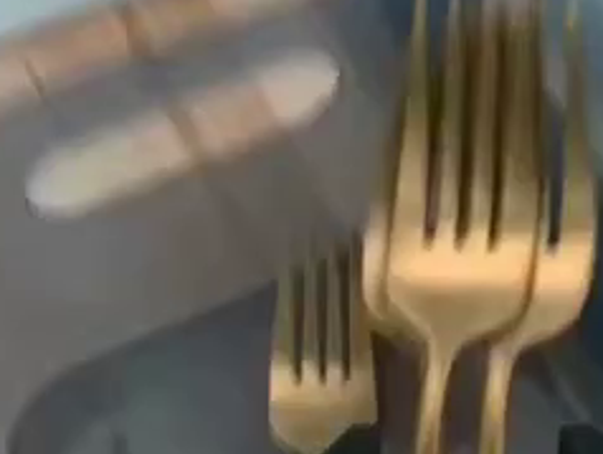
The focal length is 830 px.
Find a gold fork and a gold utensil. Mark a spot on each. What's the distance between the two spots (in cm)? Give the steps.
Gold fork: pixel (566, 257), depth: about 14.7 cm
Gold utensil: pixel (323, 376), depth: about 18.0 cm
Offset across the image: about 5.2 cm
Depth offset = 18.0 - 14.7 = 3.3 cm
Total distance = sqrt(offset across the image^2 + depth offset^2) = sqrt(5.2^2 + 3.3^2) = 6.2 cm
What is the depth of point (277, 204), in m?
0.209
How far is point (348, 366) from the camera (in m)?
0.182
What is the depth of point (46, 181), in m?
0.206
